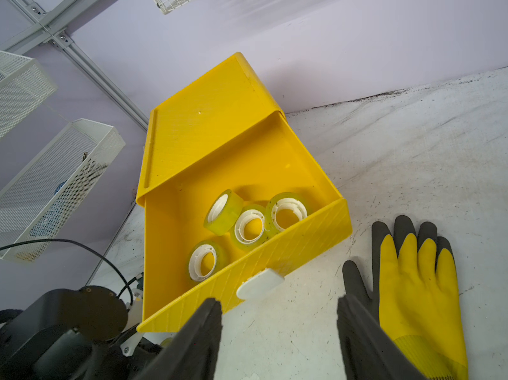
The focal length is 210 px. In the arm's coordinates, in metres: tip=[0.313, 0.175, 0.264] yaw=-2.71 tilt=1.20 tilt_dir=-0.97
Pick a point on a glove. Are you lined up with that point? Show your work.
Glove: pixel (413, 305)
Going straight down, the gripper lands at: (354, 354)
Error right in the image ≈ 0.078 m
Error up in the image ≈ 0.039 m
Image right, in the arm's axes = (cos(yaw), sin(yaw)) = (cos(-2.71), sin(-2.71)) = (-0.908, -0.418)
Image up, in the arm's axes = (-sin(yaw), cos(yaw)) = (0.418, -0.908)
Move = error right * image right + error up * image up = 0.078 * (-0.908, -0.418) + 0.039 * (0.418, -0.908) = (-0.055, -0.068) m
Target = tip + move = (0.313, 0.175) + (-0.055, -0.068) = (0.258, 0.107) m
Distance to move = sqrt((-0.055)^2 + (-0.068)^2) = 0.087 m
Lined up (within 0.02 m)? 0.087 >= 0.02, so no
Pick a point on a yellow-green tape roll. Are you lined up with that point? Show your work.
Yellow-green tape roll: pixel (224, 212)
Going straight down, the gripper lands at: (354, 354)
Error right in the image ≈ -0.084 m
Error up in the image ≈ 0.102 m
Image right, in the arm's axes = (cos(yaw), sin(yaw)) = (cos(-2.71), sin(-2.71)) = (-0.908, -0.418)
Image up, in the arm's axes = (-sin(yaw), cos(yaw)) = (0.418, -0.908)
Move = error right * image right + error up * image up = -0.084 * (-0.908, -0.418) + 0.102 * (0.418, -0.908) = (0.119, -0.058) m
Target = tip + move = (0.313, 0.175) + (0.119, -0.058) = (0.432, 0.117) m
Distance to move = sqrt(0.119^2 + (-0.058)^2) = 0.132 m
Lined up (within 0.02 m)? 0.132 >= 0.02, so no
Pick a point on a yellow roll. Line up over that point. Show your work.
Yellow roll: pixel (207, 246)
Going straight down, the gripper lands at: (354, 354)
Error right in the image ≈ -0.115 m
Error up in the image ≈ 0.080 m
Image right, in the arm's axes = (cos(yaw), sin(yaw)) = (cos(-2.71), sin(-2.71)) = (-0.908, -0.418)
Image up, in the arm's axes = (-sin(yaw), cos(yaw)) = (0.418, -0.908)
Move = error right * image right + error up * image up = -0.115 * (-0.908, -0.418) + 0.080 * (0.418, -0.908) = (0.138, -0.025) m
Target = tip + move = (0.313, 0.175) + (0.138, -0.025) = (0.451, 0.150) m
Distance to move = sqrt(0.138^2 + (-0.025)^2) = 0.140 m
Lined up already (within 0.02 m)? 0.140 >= 0.02, so no
